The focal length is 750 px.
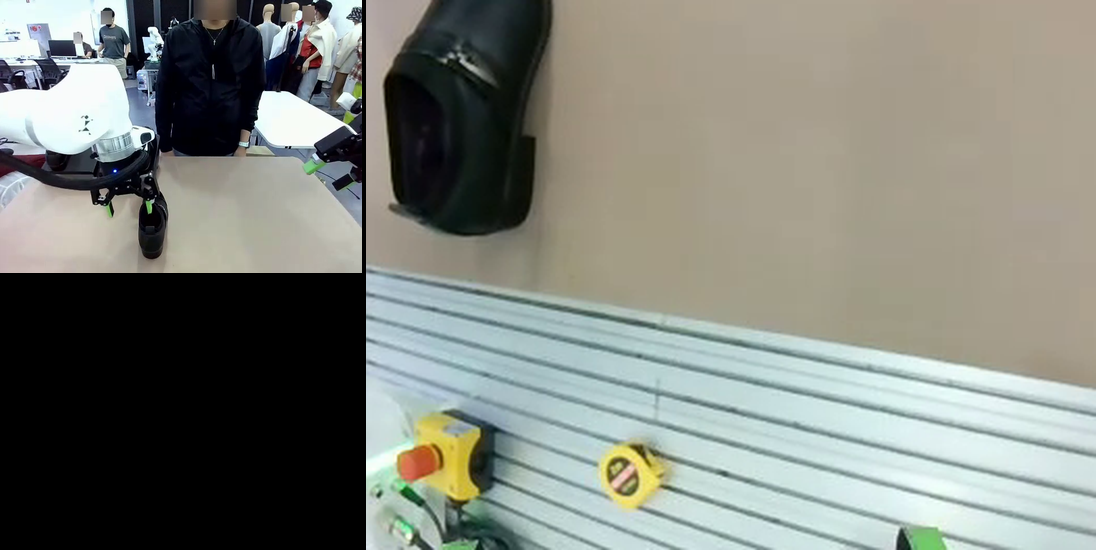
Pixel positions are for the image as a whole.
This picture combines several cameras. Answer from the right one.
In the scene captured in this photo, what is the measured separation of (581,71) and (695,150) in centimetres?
11.4

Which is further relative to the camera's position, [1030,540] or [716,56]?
[1030,540]

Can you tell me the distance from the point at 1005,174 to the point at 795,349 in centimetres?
26.7

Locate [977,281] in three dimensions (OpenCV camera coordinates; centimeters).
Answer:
(13.8, 0.2, 40.7)

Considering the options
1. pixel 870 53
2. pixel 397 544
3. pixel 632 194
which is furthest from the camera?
pixel 397 544

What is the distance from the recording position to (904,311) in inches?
16.96

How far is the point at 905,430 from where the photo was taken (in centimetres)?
57.4

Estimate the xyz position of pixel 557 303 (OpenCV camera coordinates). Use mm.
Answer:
(-171, 27, 736)

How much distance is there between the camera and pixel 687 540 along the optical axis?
0.69 meters

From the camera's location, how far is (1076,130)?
374mm

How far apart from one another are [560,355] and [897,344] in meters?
0.41

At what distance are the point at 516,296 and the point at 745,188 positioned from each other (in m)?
0.38

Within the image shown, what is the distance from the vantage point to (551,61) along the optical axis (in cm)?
54.0

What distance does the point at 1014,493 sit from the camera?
1.748ft

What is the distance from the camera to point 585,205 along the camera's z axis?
1.756 ft

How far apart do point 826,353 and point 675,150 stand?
0.695 feet

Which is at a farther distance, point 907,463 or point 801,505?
point 801,505

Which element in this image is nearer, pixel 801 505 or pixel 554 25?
pixel 554 25

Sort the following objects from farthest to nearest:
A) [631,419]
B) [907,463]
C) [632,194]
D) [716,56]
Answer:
[631,419], [907,463], [632,194], [716,56]

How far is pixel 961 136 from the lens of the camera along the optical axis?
405 millimetres

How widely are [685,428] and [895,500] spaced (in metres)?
0.20

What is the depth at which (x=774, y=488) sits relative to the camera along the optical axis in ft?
2.08

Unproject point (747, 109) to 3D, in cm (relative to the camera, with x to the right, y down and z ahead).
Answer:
(1.1, -10.4, 46.8)
